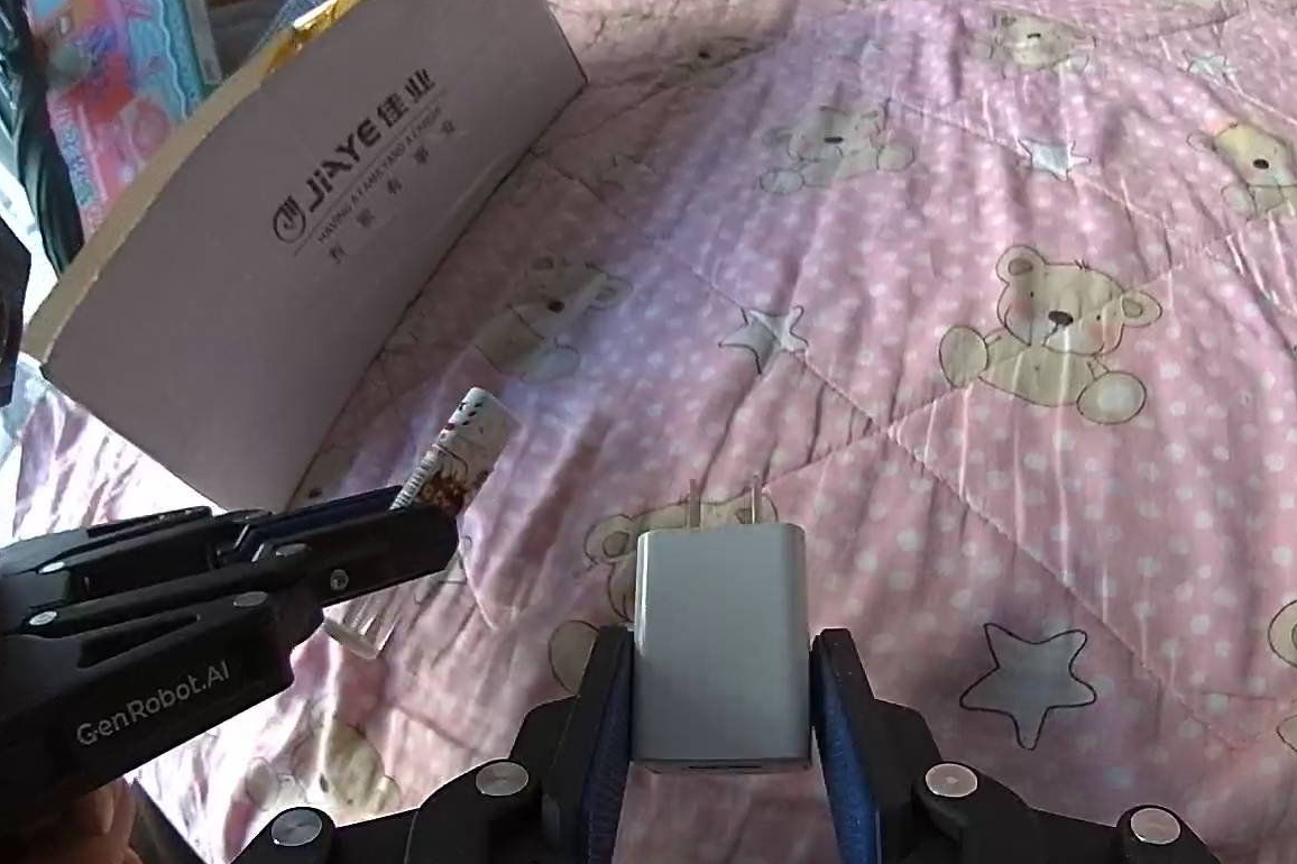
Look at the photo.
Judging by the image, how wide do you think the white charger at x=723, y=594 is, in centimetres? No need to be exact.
3 centimetres
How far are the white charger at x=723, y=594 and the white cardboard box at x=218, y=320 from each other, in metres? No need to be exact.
0.22 metres
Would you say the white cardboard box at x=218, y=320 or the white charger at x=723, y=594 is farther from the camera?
the white cardboard box
